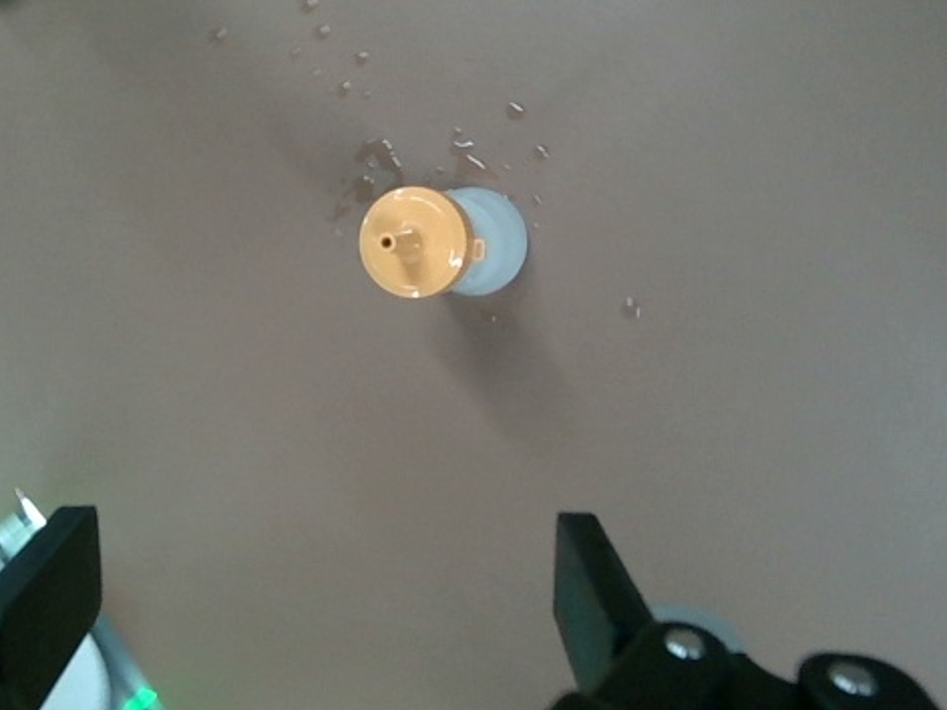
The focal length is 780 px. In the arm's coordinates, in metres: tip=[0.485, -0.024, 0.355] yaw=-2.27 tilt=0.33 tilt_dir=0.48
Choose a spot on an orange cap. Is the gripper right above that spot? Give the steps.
Orange cap: at (415, 242)
Going straight down, the gripper lands at: (530, 338)
Offset right in the image ≈ -0.032 m
Offset up in the image ≈ 0.062 m
Image right, in the arm's axes = (cos(yaw), sin(yaw)) = (cos(-2.27), sin(-2.27)) = (-0.644, -0.765)
Image up, in the arm's axes = (-sin(yaw), cos(yaw)) = (0.765, -0.644)
Move = offset right · image right + offset up · image up = -0.032 · (-0.644, -0.765) + 0.062 · (0.765, -0.644) = (0.068, -0.015) m
Goal = tip + move = (0.485, -0.024) + (0.068, -0.015) = (0.553, -0.039) m
Distance to move = √(0.068² + (-0.015)²) = 0.070 m
Lined up (within 0.02 m)? 0.070 ≥ 0.02, so no
